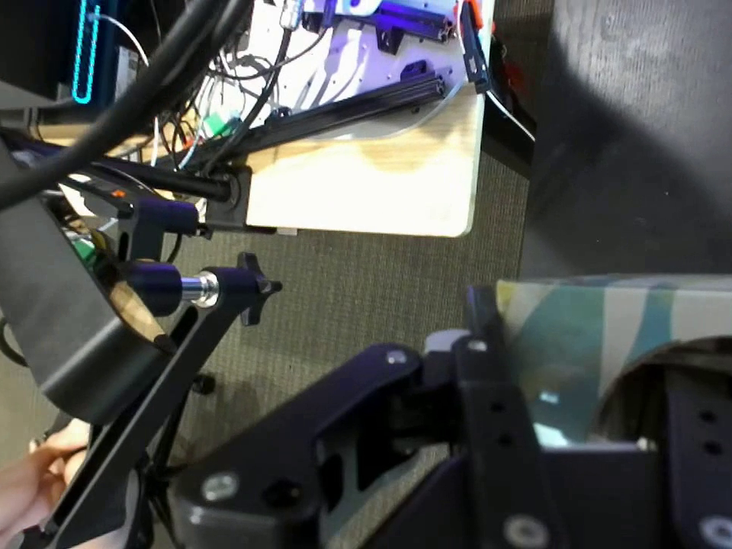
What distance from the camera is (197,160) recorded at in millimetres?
802

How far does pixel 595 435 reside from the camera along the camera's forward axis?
0.129 meters

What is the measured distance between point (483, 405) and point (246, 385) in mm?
1818

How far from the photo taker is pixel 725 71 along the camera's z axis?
51.2cm

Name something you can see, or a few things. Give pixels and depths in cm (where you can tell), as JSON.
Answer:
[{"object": "striped tissue box", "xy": [633, 316]}, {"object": "dark tabletop", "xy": [724, 153], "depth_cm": 51.0}, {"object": "wooden board", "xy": [374, 179], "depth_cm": 68.9}]

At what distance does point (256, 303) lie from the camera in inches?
13.22

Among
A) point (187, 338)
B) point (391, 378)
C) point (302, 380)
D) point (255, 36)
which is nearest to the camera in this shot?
point (391, 378)

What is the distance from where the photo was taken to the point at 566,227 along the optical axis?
588mm

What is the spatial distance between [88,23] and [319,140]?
40.2 cm

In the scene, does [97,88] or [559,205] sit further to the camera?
[97,88]

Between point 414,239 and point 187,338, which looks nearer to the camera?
point 187,338

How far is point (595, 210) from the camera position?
1.878ft

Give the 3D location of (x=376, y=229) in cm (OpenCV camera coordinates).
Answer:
(1.3, -5.6, 68.4)

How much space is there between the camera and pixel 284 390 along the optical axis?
1752 mm

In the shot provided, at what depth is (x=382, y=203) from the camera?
0.681 m

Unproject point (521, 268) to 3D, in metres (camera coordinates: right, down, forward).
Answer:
(0.173, -0.007, 0.613)

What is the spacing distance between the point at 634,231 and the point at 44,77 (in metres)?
0.810

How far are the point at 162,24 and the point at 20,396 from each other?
7.683 feet
